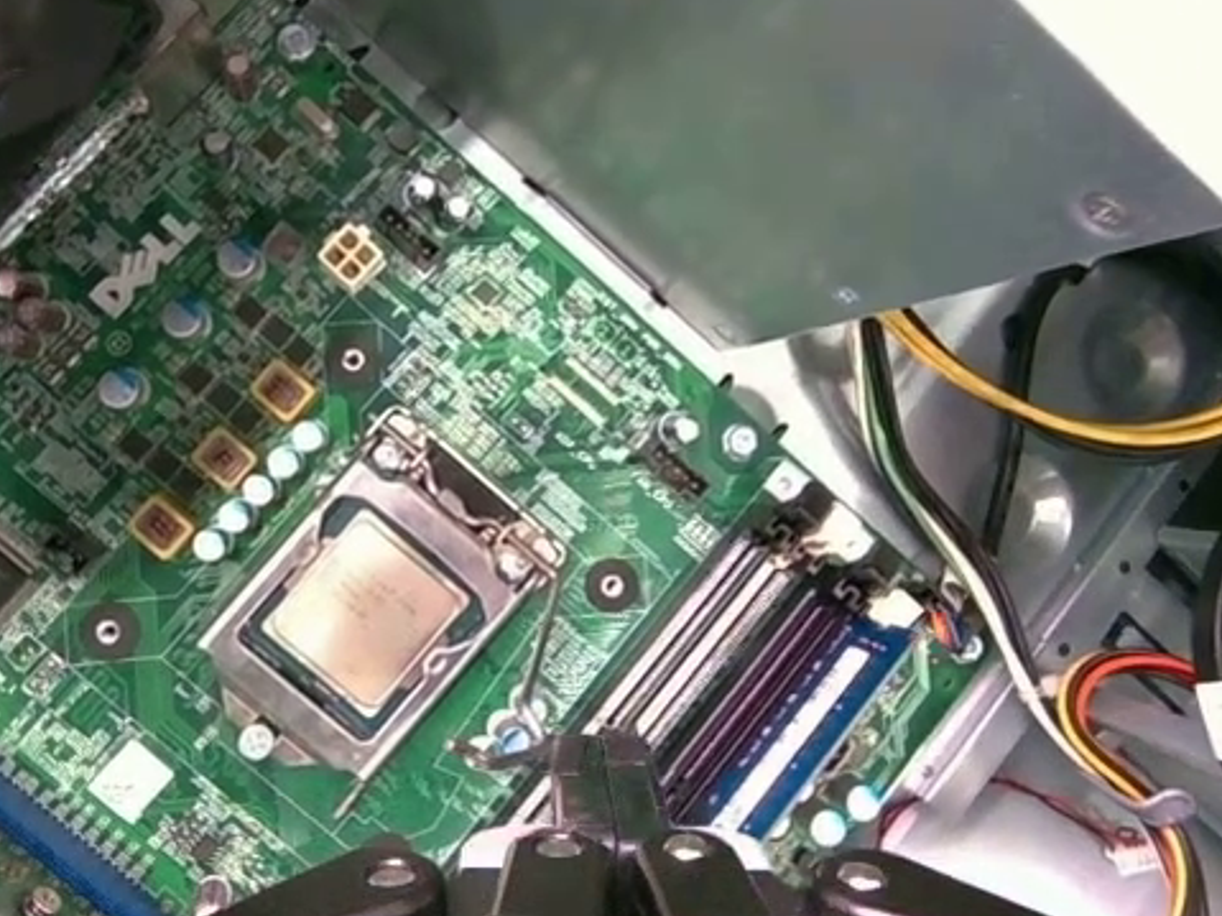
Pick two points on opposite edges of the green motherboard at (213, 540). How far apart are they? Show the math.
Actual size ≈ 16.0 cm
Endpoints: (4, 777), (512, 205)
Apparent size = √((512 - 4)² + (777 - 205)²) = 765 px
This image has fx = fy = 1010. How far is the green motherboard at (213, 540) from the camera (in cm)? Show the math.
Depth = focal length · actual size / apparent size = 1010 · 16.0 / 765 = 21.1 cm
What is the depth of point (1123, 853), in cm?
25.1
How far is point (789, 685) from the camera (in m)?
0.22
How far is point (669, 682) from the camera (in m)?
0.22
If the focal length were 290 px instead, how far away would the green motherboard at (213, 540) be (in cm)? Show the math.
Depth = focal length · actual size / apparent size = 290 · 16.0 / 765 = 6.1 cm
